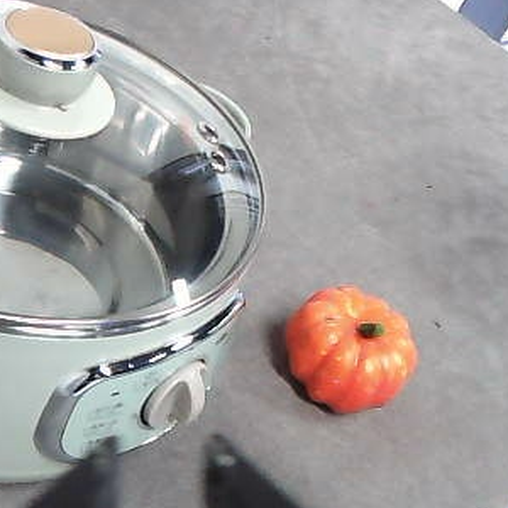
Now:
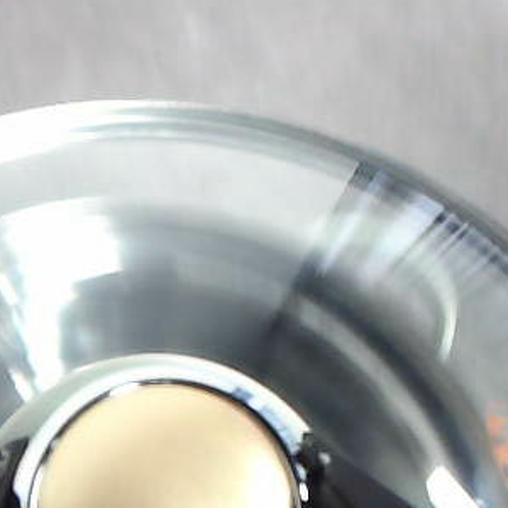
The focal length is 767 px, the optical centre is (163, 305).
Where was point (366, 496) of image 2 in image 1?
on the gripper
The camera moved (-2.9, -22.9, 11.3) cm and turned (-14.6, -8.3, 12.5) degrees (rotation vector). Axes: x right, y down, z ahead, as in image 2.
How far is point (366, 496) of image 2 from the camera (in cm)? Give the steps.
Match in image 1: it moves with the camera, so can't triangulate
Estimated depth ≈ 10.5 cm
